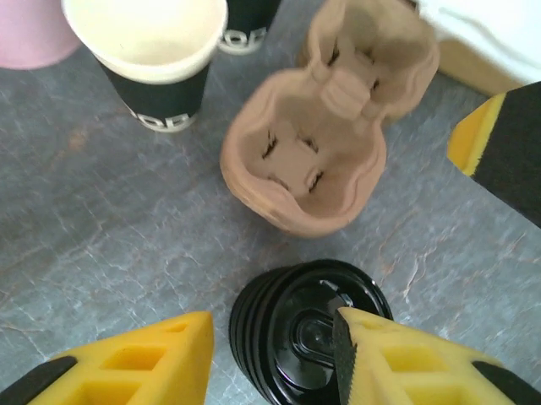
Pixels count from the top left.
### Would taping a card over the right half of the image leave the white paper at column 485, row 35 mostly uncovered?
No

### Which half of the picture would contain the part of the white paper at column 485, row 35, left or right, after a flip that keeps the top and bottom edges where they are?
Left

